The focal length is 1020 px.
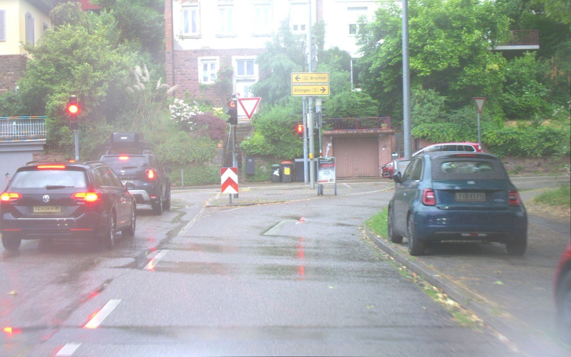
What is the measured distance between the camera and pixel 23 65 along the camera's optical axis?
195ft

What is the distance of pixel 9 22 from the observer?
59204mm

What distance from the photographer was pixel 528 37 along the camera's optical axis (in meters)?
64.4

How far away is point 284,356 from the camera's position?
25.7ft

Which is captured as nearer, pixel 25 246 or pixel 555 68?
pixel 25 246

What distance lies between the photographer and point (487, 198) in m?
14.4

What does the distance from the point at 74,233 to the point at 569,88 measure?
4412cm

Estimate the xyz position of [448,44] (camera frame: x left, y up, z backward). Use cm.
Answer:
(-838, 661, -5184)

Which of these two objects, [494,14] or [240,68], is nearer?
[494,14]

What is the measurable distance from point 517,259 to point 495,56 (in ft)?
132

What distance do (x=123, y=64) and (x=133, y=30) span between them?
44.3 ft

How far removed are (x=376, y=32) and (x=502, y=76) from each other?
24.5 feet

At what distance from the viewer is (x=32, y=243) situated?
15556 millimetres

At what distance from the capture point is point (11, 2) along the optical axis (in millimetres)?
59240

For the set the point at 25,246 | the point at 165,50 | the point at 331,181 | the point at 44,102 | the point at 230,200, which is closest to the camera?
the point at 25,246

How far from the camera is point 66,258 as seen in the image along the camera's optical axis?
15.6 meters

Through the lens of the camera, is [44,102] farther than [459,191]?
Yes

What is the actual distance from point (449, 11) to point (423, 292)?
4229 cm

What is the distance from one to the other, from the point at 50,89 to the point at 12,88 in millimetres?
7702

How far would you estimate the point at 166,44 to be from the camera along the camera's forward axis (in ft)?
225

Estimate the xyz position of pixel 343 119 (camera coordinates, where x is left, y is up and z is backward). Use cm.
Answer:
(-319, 290, -5371)

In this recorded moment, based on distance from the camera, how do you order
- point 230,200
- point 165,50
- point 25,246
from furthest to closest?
point 165,50
point 230,200
point 25,246

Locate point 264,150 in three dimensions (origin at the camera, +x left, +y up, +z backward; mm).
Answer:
(949, 1235, -51540)
